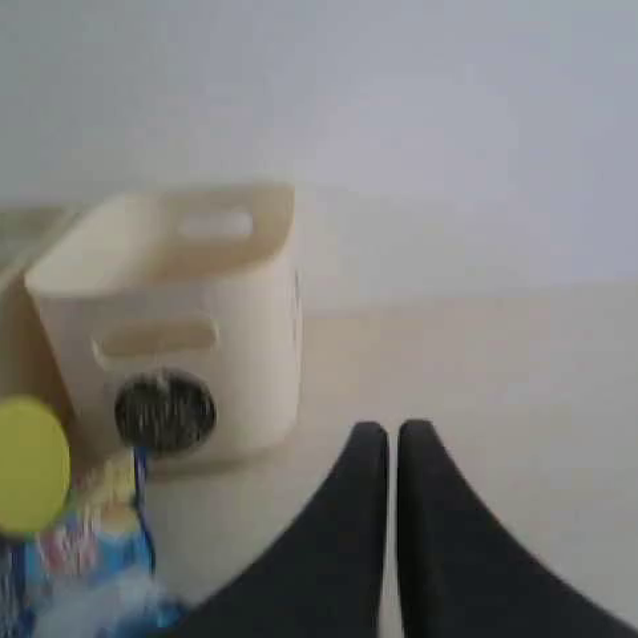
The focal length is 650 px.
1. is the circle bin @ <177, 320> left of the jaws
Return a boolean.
true
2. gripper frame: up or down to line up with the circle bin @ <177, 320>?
down
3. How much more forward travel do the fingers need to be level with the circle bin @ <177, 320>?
11.3 in
